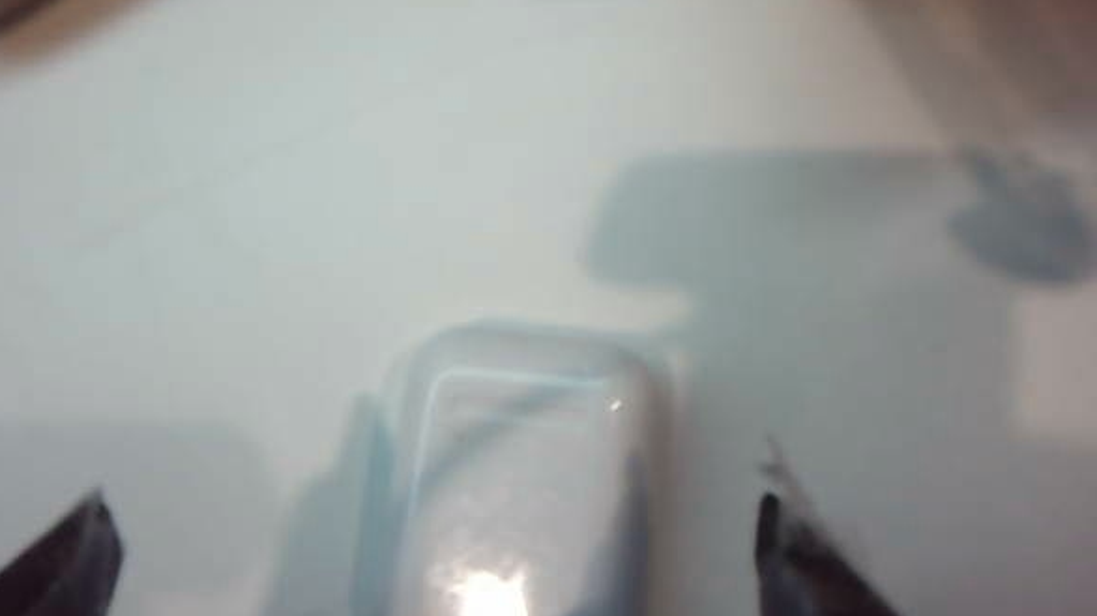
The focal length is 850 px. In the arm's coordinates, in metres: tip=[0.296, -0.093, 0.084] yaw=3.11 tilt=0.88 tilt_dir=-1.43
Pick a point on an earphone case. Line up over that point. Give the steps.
Earphone case: at (517, 487)
Where the gripper would land: (507, 525)
Gap right in the picture: about 0.002 m
Gap up in the picture: about 0.005 m
Picture right, in the arm's axes = (cos(yaw), sin(yaw)) = (cos(3.11), sin(3.11)) = (-1.000, 0.032)
Picture up, in the arm's axes = (-sin(yaw), cos(yaw)) = (-0.032, -1.000)
Move = gap right * picture right + gap up * picture up = 0.002 * (-1.000, 0.032) + 0.005 * (-0.032, -1.000) = (-0.002, -0.005) m
New position = tip + move = (0.296, -0.093) + (-0.002, -0.005) = (0.294, -0.098) m
Distance to move = sqrt((-0.002)^2 + (-0.005)^2) = 0.005 m
Already lined up (within 0.02 m)? 0.005 < 0.02, so yes
